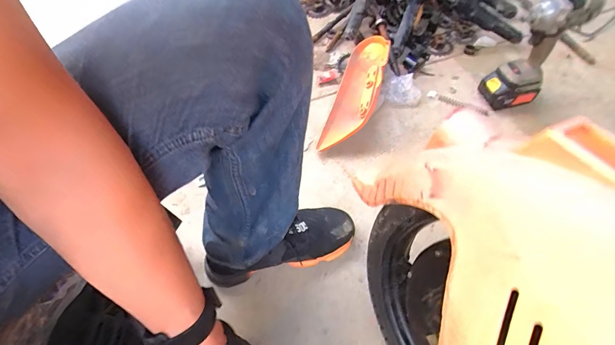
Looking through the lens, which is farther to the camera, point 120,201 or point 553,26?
point 553,26

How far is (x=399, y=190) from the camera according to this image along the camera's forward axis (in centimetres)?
35.1

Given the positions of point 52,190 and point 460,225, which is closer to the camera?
point 52,190

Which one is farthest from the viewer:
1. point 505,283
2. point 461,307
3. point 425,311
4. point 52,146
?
point 425,311

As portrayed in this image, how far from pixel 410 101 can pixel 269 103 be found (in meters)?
0.617

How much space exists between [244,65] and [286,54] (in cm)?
3.4

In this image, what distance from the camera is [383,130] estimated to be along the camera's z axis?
2.589 feet

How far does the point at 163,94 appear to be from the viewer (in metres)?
0.237

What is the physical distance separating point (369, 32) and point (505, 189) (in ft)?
2.725

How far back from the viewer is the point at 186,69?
0.750 ft

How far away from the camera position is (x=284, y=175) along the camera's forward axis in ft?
1.282

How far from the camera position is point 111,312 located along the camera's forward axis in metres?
0.451

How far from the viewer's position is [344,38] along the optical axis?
90.6 cm

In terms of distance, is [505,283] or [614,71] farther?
[614,71]

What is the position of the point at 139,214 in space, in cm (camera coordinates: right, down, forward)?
(-12.7, 3.2, 25.1)

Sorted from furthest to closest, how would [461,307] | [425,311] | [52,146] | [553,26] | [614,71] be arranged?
[614,71] → [553,26] → [425,311] → [461,307] → [52,146]

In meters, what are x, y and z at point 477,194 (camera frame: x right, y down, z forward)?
(0.139, 0.018, 0.270)

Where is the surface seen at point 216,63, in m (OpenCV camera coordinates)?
(-0.063, -0.075, 0.229)

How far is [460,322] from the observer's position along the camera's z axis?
0.266 metres

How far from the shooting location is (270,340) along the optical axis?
21.59 inches

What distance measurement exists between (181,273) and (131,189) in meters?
0.090

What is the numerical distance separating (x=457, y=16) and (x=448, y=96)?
252mm

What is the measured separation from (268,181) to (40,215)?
215 millimetres
